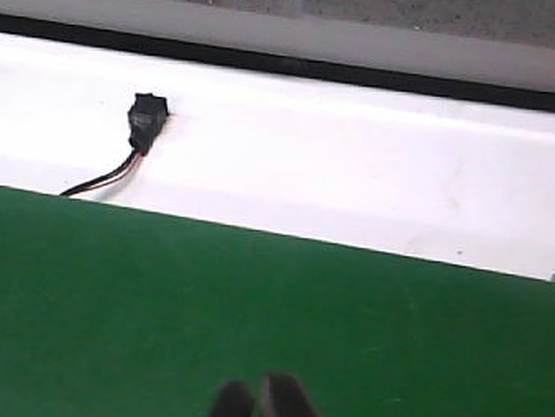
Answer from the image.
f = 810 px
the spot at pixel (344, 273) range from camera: 34.8 cm
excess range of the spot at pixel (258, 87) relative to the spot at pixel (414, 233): 7.2 cm
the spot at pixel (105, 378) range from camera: 32.1 cm
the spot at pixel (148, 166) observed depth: 48.0 cm
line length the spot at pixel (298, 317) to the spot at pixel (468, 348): 6.9 cm
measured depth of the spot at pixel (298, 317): 33.6 cm
